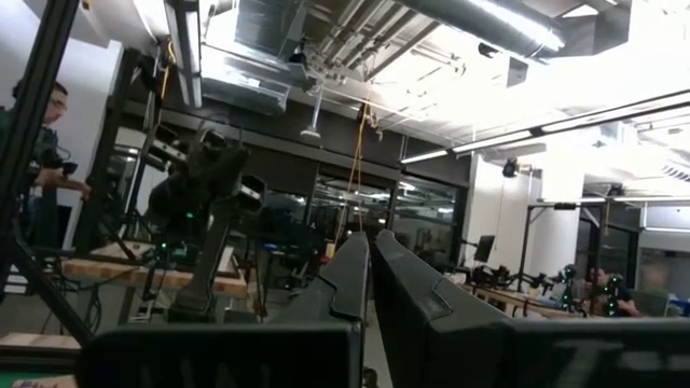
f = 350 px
Give an estimate of the distance between pixel 639,192 and pixel 237,172. Use meters. Answer in JSON. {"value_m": 5.65}
Tell me the distance between pixel 359,42 and pixel 510,154. Use meters. Answer in JSON. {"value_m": 2.83}
between pixel 359,42 and pixel 639,192 which is further from camera
Answer in JSON. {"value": "pixel 639,192"}
